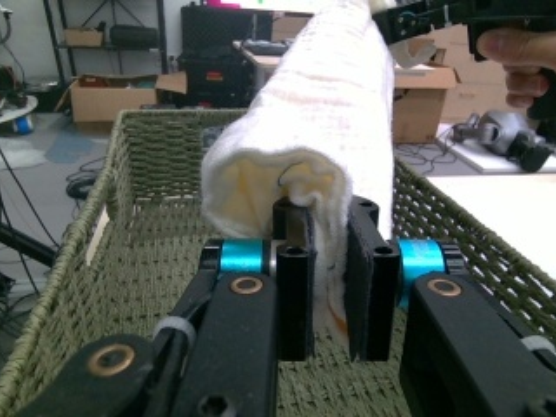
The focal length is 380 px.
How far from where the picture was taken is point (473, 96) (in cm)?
289.3

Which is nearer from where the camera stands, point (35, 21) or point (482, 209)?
point (482, 209)

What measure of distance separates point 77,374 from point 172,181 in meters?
0.425

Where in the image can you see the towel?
(311,131)

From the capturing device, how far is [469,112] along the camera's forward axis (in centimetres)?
295.4

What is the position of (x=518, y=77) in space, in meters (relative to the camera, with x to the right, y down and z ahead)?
(0.177, -0.097, 0.272)

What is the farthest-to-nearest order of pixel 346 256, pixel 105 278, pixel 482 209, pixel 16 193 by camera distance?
pixel 16 193, pixel 482 209, pixel 105 278, pixel 346 256

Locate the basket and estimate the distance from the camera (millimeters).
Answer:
[132,252], 381 millimeters

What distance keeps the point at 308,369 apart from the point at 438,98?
262.3 centimetres

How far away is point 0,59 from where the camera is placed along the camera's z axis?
2.664 metres

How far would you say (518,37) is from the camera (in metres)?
0.246

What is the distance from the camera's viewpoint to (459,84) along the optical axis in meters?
2.821

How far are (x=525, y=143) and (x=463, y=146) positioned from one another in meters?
0.366

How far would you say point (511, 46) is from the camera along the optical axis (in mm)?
249

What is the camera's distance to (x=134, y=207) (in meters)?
0.450

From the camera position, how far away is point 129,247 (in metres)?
0.388

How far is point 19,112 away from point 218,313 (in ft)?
9.270

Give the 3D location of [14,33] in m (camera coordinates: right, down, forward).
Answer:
(-1.814, -1.205, 2.614)

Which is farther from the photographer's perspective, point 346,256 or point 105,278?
point 105,278
